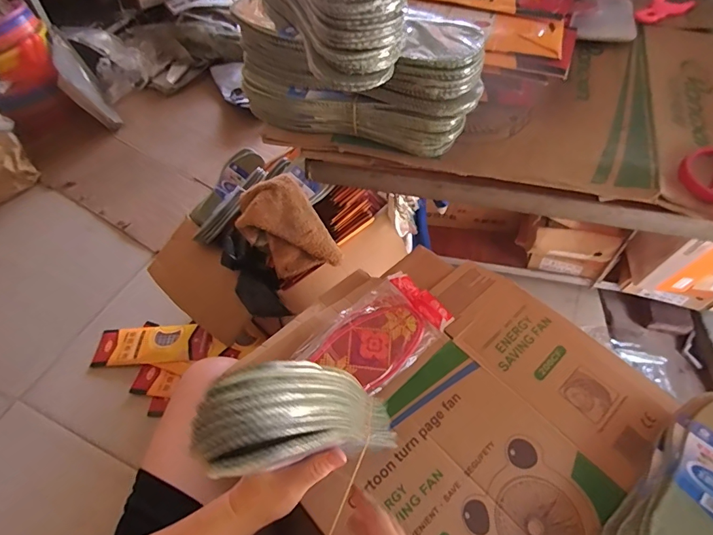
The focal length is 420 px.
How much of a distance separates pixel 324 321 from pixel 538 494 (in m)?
0.32

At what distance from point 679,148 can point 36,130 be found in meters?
1.77

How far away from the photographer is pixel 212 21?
5.761 ft

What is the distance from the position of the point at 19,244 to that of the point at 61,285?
8.49 inches

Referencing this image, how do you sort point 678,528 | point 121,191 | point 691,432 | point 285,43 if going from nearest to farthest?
point 285,43, point 678,528, point 691,432, point 121,191

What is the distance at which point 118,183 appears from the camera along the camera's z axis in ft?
4.78

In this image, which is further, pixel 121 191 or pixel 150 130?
pixel 150 130

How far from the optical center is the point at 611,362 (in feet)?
1.80

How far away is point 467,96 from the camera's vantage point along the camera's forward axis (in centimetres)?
33.8

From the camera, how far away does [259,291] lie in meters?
0.77

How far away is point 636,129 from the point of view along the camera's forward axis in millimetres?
385

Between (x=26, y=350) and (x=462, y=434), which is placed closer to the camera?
(x=462, y=434)

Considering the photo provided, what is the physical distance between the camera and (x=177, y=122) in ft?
5.34

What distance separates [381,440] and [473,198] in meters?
0.25

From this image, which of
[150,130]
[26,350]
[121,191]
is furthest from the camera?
[150,130]

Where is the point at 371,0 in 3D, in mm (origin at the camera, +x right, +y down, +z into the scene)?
(9, -162, 256)

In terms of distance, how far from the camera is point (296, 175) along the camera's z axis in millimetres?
858

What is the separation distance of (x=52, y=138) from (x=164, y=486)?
56.35 inches

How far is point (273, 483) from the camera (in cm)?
34.8

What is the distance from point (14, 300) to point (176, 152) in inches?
27.09

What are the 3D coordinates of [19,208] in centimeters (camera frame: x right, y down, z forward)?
(-106.9, -18.8, 133.7)

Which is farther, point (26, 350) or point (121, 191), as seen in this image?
point (121, 191)

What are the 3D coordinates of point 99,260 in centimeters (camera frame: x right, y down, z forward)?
(-74.3, -2.0, 121.9)
